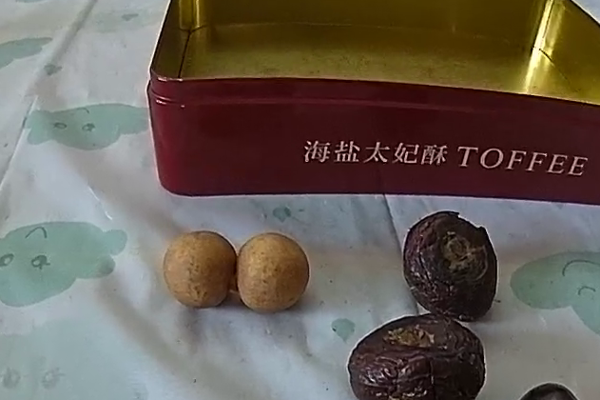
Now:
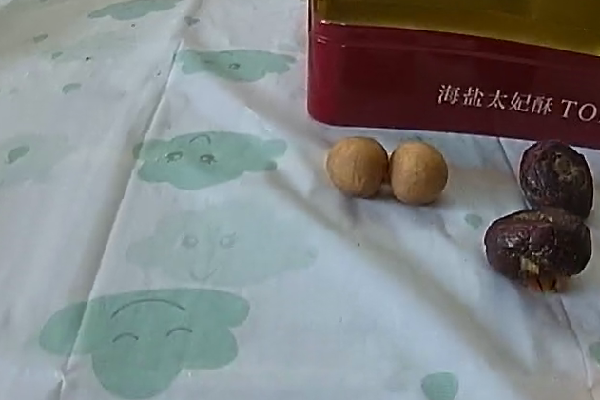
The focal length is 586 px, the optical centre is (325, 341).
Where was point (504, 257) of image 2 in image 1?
[369, 395]
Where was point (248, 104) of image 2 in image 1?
[91, 182]
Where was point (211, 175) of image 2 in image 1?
[40, 286]
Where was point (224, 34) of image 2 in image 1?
[85, 85]
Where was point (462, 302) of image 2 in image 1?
out of view
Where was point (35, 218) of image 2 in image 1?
out of view
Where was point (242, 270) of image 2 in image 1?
out of view
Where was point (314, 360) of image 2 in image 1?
out of view
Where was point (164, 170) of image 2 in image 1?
out of view
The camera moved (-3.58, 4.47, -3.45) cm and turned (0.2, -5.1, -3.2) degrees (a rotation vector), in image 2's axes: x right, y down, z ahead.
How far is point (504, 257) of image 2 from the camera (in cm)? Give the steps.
Match in image 1: (369, 395)
Lens distortion: too large to triangulate
Estimated depth ≈ 19.1 cm
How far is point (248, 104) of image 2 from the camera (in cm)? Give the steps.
Match in image 1: (91, 182)
Lens distortion: too large to triangulate
Estimated depth ≈ 27.1 cm
